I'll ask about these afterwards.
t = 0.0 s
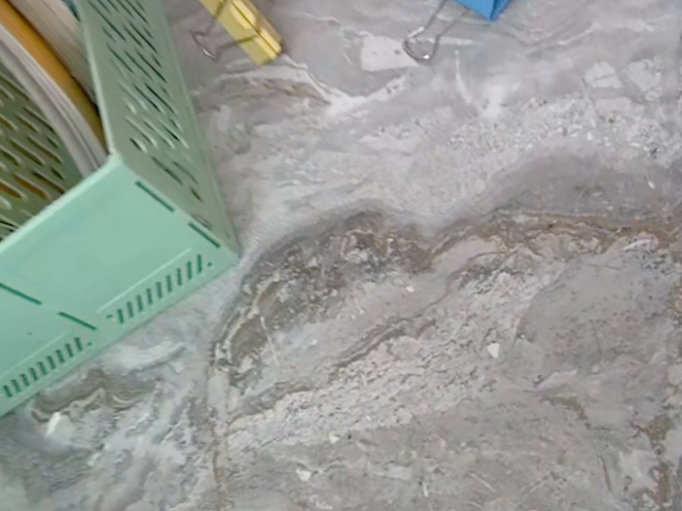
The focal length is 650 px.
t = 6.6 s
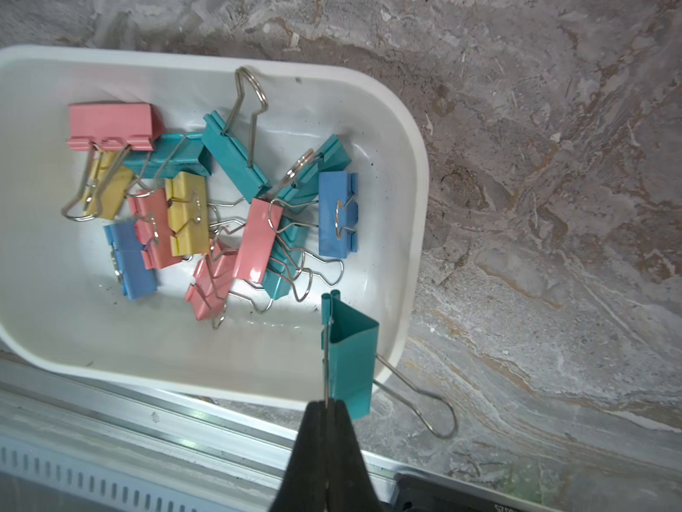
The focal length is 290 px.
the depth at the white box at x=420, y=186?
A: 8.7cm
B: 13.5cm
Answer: B
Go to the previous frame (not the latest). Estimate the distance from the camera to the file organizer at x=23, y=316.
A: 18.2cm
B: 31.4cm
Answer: B
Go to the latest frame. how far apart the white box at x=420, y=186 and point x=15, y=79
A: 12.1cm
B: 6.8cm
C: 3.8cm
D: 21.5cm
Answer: D
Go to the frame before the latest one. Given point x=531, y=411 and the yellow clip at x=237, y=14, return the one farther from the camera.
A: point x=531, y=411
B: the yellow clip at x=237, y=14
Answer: B
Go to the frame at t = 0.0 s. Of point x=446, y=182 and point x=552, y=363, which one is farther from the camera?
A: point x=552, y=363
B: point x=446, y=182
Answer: B
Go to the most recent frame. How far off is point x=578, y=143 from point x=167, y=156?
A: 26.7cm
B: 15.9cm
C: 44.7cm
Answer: A
